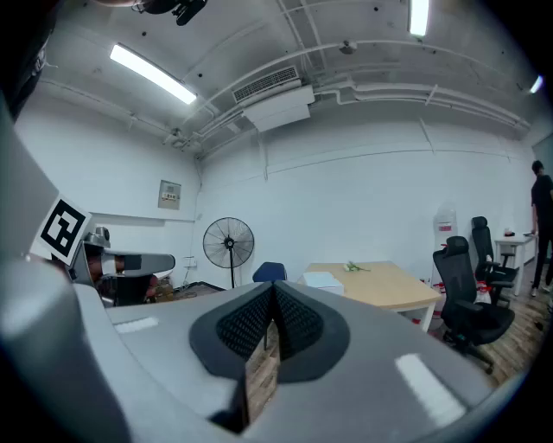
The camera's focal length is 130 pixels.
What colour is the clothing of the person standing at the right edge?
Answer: The person's clothing is black.
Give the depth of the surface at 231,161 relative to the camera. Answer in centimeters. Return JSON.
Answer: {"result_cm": 235}
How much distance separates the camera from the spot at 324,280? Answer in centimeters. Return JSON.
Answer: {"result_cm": 86}
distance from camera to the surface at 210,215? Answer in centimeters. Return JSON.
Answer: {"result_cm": 247}
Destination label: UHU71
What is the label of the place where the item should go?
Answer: The item should go to the place labelled UHU71.
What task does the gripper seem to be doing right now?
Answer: The gripper is holding nothing and faces a room with a table, so no particular task is clear yet.
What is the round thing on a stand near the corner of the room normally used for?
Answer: It is a fan, which is used to move air and cool people down.
